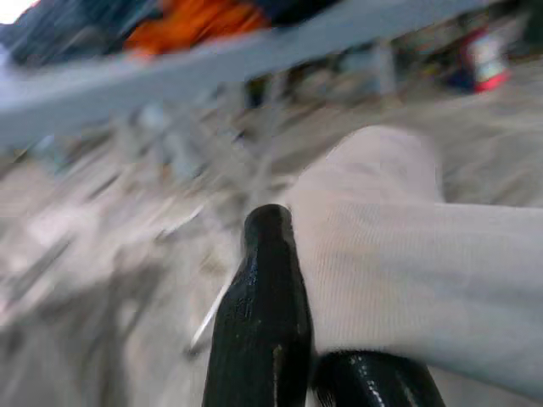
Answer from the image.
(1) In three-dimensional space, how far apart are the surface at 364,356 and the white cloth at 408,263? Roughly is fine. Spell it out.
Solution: two centimetres
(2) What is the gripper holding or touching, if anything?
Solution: It appears to be touching whitish ribbed fabric.
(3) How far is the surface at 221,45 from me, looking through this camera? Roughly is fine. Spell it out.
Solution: thirty-eight centimetres
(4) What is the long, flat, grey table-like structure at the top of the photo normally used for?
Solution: It is normally used to support items placed on its surface.
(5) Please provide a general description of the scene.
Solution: Black gripper fingers are seen close to the camera beside a piece of whitish ribbed fabric. Behind them is a blurred, pale grey floor, with a grey table-like structure carrying orange and dark blue fabric. Various indistinct items are visible beneath and beyond it, including a red and white object.
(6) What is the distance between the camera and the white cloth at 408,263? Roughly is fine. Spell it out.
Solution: six centimetres
